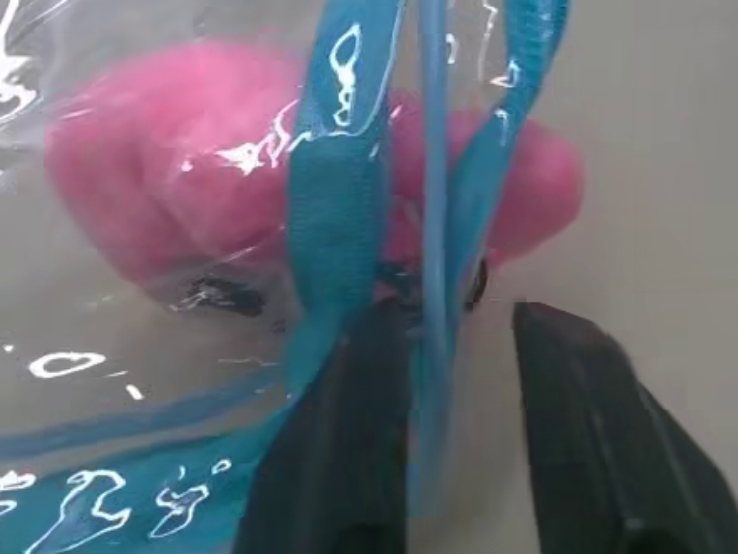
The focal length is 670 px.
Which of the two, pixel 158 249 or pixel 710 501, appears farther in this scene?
pixel 158 249

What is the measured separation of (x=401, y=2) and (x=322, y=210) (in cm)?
3.3

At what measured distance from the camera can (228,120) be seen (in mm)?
111

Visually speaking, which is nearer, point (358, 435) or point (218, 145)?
point (358, 435)

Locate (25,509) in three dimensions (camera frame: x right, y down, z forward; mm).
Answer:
(-60, 41, 119)

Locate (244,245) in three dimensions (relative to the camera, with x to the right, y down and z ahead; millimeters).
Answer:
(-21, -5, 116)

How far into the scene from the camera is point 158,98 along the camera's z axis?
0.12 metres

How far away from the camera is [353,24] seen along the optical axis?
0.10 metres

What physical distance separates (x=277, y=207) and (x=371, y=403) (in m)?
0.05

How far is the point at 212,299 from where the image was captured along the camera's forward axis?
0.430ft

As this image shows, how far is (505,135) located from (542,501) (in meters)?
0.05

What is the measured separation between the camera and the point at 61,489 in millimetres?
119

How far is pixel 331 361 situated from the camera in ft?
0.24

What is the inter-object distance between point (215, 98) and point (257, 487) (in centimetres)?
7.2

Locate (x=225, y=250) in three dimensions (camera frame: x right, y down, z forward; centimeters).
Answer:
(-2.5, -0.5, 11.7)

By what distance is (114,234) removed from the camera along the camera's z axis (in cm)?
12.8

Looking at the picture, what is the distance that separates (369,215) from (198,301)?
0.05 m

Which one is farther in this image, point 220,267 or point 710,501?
point 220,267

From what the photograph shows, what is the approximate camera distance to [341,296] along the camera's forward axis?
10.1 cm

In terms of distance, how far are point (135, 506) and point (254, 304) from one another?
0.04m

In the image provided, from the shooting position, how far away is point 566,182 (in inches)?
4.44
